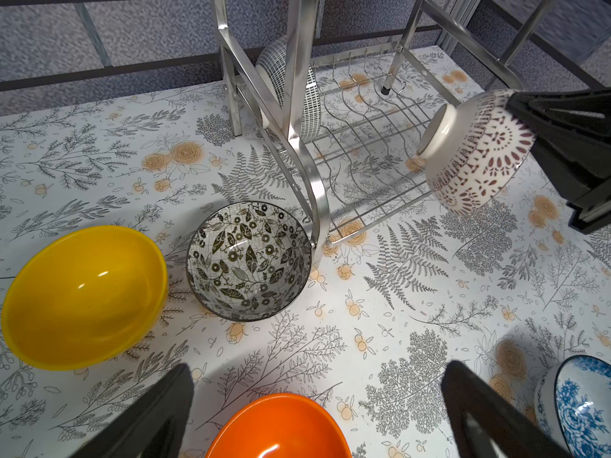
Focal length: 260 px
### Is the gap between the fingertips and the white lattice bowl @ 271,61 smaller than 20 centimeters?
No.

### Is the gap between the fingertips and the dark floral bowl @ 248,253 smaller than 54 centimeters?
Yes.

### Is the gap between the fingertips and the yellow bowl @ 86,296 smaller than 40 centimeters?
Yes.

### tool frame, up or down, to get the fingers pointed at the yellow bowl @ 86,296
Down.

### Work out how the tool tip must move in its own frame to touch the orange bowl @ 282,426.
Left by 2.8 centimeters / down by 15.3 centimeters / forward by 6.2 centimeters.

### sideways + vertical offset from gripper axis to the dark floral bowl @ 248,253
Left by 7.7 centimeters / down by 7.2 centimeters.

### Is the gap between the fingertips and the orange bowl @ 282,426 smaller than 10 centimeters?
No.

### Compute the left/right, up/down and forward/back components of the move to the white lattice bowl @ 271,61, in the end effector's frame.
Left by 4.6 centimeters / up by 11.2 centimeters / forward by 25.4 centimeters.

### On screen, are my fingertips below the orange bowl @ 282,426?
No.

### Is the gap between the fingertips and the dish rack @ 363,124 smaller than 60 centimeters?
Yes.

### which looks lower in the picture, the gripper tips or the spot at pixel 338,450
The spot at pixel 338,450.

